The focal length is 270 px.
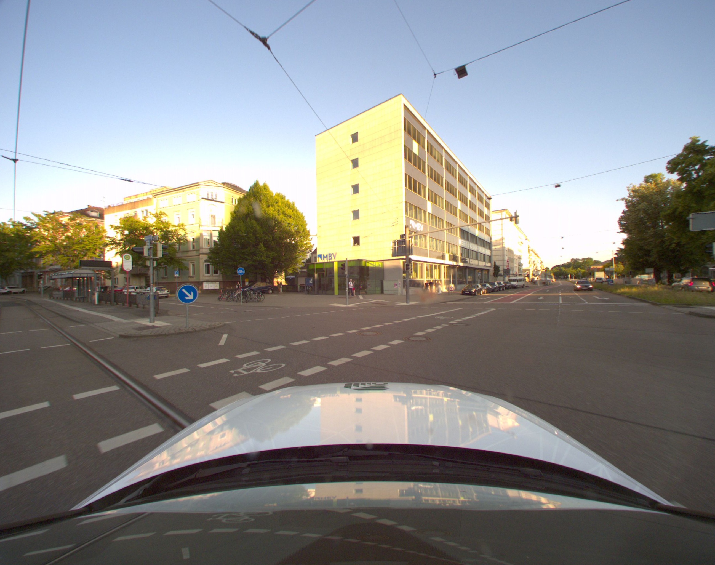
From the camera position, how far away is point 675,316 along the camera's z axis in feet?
35.0

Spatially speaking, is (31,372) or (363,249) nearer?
(31,372)

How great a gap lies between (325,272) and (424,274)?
536 inches

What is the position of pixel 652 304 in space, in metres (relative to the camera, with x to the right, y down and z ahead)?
(16.65, 1.35, 15.38)

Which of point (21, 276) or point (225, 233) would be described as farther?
point (21, 276)

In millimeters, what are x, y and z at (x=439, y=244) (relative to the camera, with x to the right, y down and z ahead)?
(11425, -5332, 39595)

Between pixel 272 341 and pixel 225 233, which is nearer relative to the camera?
pixel 272 341

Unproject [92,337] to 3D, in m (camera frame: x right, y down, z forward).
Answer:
(-8.33, 1.73, 8.25)

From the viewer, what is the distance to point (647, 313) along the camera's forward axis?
11662 mm

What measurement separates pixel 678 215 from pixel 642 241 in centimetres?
1674

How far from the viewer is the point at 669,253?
41.1m

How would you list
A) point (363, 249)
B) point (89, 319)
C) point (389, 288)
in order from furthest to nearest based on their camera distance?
point (363, 249)
point (389, 288)
point (89, 319)

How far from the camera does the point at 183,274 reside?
1603 inches

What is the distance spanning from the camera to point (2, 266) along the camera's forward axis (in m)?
54.7

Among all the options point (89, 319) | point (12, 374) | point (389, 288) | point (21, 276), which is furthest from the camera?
point (21, 276)

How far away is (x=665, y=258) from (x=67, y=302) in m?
77.8

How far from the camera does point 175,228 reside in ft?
136

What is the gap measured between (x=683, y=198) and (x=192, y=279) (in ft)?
203

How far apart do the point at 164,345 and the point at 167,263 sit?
134 ft

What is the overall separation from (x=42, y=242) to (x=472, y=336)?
64169 mm

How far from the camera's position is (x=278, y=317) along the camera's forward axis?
12.8m

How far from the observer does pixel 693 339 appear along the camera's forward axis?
6.52 m

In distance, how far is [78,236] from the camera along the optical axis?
44.5 metres
